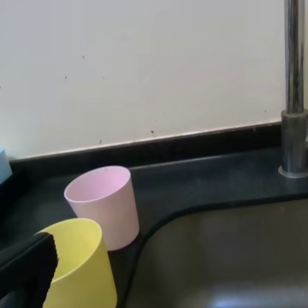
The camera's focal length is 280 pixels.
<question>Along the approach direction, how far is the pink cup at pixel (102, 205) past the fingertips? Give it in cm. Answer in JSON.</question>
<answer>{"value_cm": 16.8}</answer>
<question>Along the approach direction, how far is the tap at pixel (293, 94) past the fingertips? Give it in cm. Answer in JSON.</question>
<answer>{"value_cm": 29.7}</answer>
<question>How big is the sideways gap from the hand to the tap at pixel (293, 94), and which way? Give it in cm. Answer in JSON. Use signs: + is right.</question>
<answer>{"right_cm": 12.9}</answer>
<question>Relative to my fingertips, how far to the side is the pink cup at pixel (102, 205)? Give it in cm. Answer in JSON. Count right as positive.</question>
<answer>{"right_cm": -9.9}</answer>
